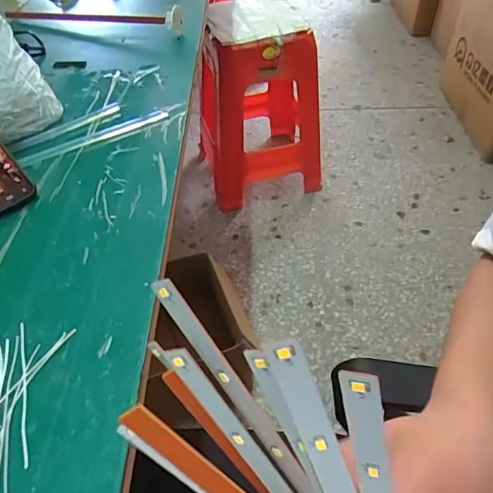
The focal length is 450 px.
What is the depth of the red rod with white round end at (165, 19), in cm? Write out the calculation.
Edges: (6, 17), (182, 17)
Physical span ≈ 25.9 cm
Span in the image = 182 − 6 = 176 px
Distance = focal length × physical span ÷ span in the image = 450 × 25.9 ÷ 176 = 66.2 cm
